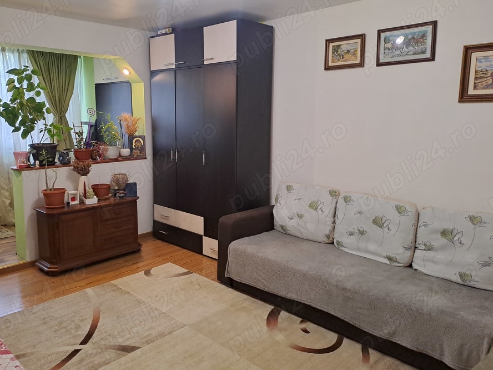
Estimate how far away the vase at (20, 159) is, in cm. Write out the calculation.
Opposite edges: (20, 151), (20, 168)
True size ≈ 16.8 cm
Size in the image = 168 − 151 = 17 px
Focal length ≈ 400 px
Distance = focal length × true size ÷ size in the image = 400 × 16.8 ÷ 17 = 395.3 cm
